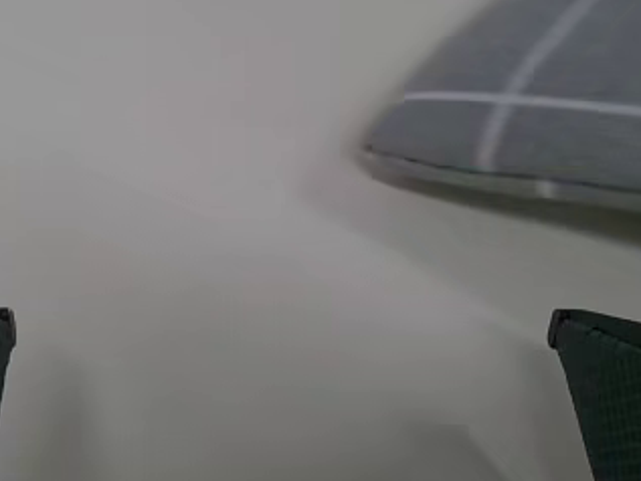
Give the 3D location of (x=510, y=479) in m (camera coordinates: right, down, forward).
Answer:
(0.025, 0.032, 0.109)

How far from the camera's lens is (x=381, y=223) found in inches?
5.92

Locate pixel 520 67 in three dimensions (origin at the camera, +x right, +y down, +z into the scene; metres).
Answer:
(0.038, -0.033, 0.161)

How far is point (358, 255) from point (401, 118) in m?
0.03

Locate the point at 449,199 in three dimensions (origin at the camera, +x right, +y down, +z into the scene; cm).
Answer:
(2.3, -0.8, 15.4)

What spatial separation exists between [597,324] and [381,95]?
8.8 centimetres

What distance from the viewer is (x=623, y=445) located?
0.09 m

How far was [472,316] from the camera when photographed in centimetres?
13.2

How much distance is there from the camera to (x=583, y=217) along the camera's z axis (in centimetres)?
14.8

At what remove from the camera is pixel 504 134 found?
0.486 feet

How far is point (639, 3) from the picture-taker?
173 millimetres

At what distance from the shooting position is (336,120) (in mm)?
171

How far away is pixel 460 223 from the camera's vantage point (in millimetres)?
149

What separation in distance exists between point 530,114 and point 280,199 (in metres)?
0.05

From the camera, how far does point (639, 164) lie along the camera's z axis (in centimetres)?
13.6
